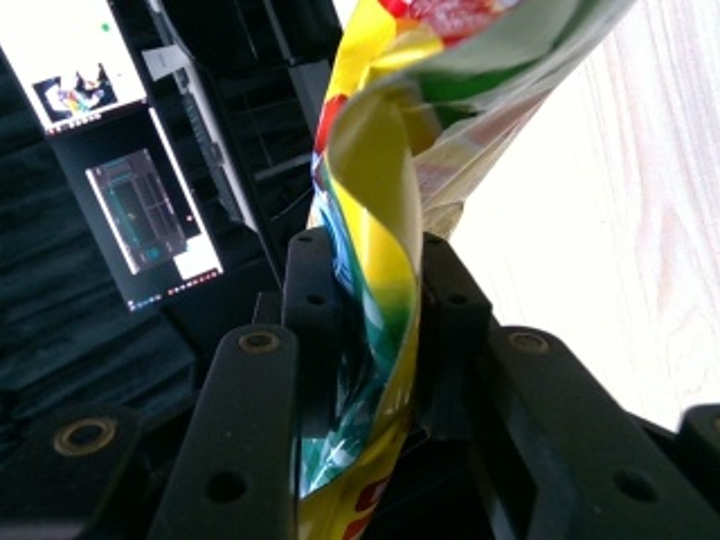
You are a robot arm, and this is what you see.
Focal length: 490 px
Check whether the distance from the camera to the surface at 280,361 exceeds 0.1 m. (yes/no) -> No.
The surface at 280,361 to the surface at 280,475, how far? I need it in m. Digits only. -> 0.021
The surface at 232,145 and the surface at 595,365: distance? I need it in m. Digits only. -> 1.049
